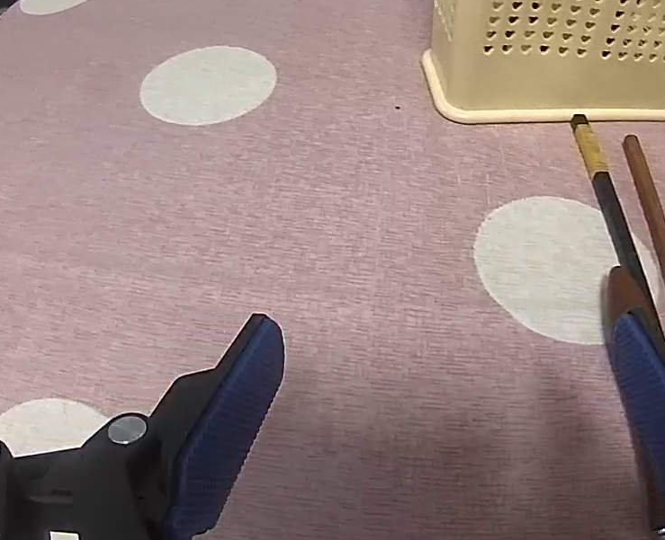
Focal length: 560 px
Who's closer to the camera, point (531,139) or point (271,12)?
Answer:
point (531,139)
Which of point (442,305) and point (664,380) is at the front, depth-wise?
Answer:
Pretty sure it's point (664,380).
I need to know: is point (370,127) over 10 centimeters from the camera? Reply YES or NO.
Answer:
YES
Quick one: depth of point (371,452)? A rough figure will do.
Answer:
Maybe 15 centimeters.
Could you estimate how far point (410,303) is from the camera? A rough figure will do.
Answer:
Looks like 18 centimeters.
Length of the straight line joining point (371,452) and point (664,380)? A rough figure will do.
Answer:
Roughly 9 centimeters.
